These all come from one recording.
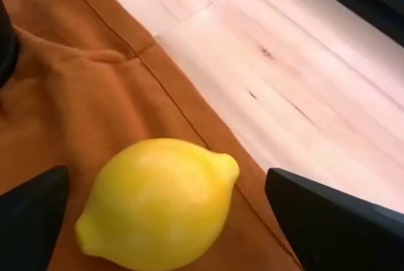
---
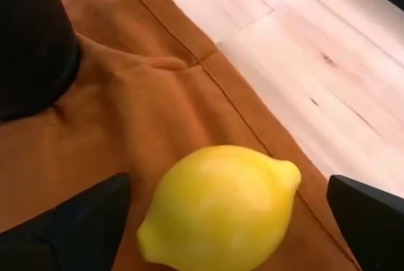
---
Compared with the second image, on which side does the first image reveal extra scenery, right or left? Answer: Right.
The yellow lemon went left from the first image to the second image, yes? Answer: No.
